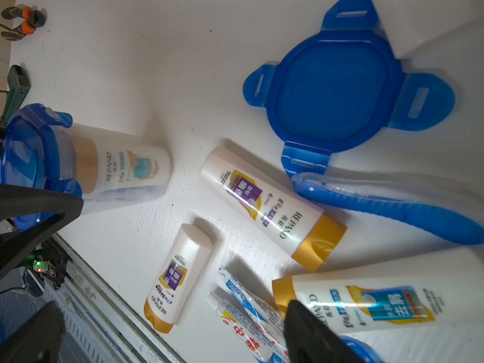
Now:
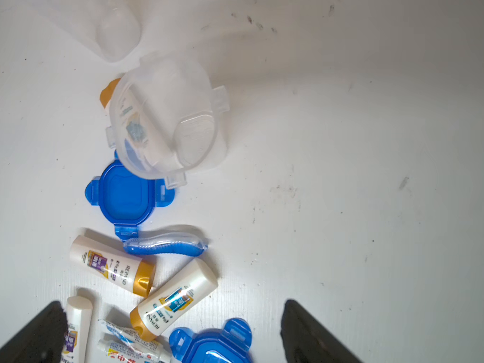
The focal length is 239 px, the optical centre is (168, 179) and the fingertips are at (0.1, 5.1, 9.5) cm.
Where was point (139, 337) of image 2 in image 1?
[276, 319]
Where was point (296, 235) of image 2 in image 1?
out of view
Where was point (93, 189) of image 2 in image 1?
[261, 82]
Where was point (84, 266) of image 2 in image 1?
[221, 189]
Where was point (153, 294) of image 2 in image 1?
[330, 271]
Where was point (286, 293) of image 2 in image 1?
out of view
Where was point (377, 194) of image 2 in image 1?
out of view
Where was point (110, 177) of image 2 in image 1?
[300, 62]
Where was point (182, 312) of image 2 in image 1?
[390, 327]
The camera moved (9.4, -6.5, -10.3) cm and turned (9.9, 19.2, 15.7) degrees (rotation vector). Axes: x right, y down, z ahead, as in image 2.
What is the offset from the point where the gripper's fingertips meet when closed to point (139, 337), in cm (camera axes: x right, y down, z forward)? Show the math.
Same point in image 1: (276, 319)
Lens distortion: small
Without the rotation = (276, 319) rotated by (-9.9, -19.2, -15.7) degrees = (234, 335)
Parallax in x = 234 - 139 = 95 px
Pixels from centre = 234 - 168 = 66 px
Depth = (focal length × move right - pixels from centre × move ahead) / parallax = (239 × 9.4 - 66 × (-10.3)) / 95 = (2246.6 - (-679.8)) / 95 = 2926.4 / 95 = 30.8 cm
Right of the camera ≈ -3.9 cm
Down from the camera ≈ 19.1 cm
From the fingertips = (right, down, depth) - fingertips = (-3.9, 19.1, 30.8) - (0.1, 5.1, 9.5) = (-4.0, 14.0, 21.3) cm
Between the fingers? no
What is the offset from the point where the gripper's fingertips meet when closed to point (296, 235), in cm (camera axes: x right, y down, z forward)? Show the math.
Same point in image 1: out of view, so can't triangulate
Depth by eye ≈ 26.8 cm
Right of the camera ≈ 14.3 cm
Down from the camera ≈ 5.9 cm
From the fingertips = (right, down, depth) - fingertips = (14.3, 5.9, 26.8) - (0.1, 5.1, 9.5) = (14.2, 0.8, 17.3) cm
Between the fingers? no
